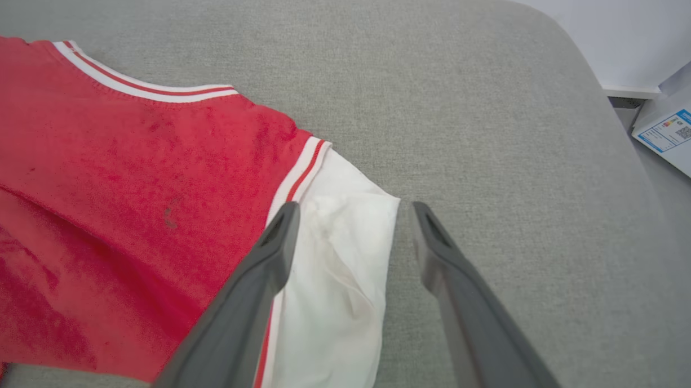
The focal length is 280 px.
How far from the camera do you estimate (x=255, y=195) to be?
0.173 m

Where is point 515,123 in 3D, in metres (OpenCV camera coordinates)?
(0.140, -0.058, 0.220)

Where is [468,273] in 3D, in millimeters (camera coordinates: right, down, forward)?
(34, 22, 75)

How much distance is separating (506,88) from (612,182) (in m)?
0.114

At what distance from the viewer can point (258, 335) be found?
0.069 metres

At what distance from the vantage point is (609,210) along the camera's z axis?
0.644 ft

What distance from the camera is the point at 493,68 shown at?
0.246m

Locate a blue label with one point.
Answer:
[674, 131]

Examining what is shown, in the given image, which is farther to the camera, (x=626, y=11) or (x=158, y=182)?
(x=626, y=11)

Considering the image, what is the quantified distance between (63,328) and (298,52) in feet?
0.803

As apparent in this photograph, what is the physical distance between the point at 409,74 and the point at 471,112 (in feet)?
0.202

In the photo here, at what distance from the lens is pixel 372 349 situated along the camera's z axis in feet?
0.468

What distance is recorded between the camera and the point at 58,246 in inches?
6.03

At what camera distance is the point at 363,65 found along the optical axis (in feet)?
0.769

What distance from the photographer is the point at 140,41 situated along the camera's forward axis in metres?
0.237

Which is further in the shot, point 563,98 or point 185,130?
point 563,98

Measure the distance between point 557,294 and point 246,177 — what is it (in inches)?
8.40
